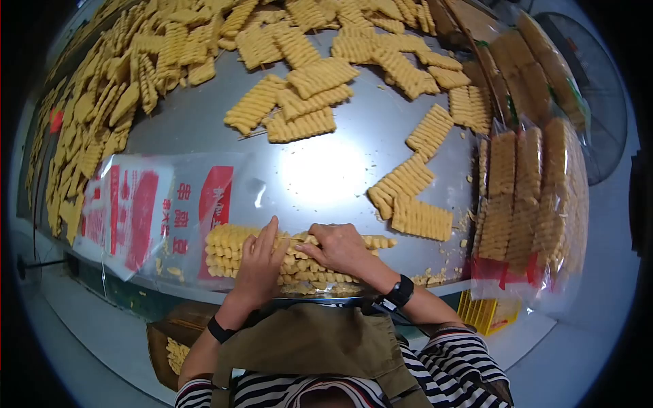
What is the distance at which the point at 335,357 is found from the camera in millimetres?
169

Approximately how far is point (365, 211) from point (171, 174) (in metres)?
0.47

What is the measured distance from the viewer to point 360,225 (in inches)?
17.40

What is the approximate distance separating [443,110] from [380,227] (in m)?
0.37

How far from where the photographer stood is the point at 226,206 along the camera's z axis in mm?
404

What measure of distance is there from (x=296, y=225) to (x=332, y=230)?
119 mm

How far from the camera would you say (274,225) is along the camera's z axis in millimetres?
322

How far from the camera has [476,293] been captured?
0.40 m

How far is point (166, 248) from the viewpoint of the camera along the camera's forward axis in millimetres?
377

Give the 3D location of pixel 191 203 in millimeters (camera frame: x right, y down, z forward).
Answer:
(-303, -2, 396)

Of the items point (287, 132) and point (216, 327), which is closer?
point (216, 327)

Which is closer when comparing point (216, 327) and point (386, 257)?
point (216, 327)

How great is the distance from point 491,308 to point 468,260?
102.3cm

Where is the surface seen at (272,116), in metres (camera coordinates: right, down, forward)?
(-0.117, -0.187, 0.408)

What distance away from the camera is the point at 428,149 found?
453mm

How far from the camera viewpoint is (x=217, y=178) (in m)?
0.41

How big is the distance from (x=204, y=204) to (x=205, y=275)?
6.17 inches

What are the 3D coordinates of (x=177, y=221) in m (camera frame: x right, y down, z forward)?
(-0.342, 0.041, 0.389)

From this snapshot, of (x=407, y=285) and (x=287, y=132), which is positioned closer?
(x=407, y=285)

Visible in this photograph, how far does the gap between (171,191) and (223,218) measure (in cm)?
15.9

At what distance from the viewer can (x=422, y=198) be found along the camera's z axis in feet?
2.40
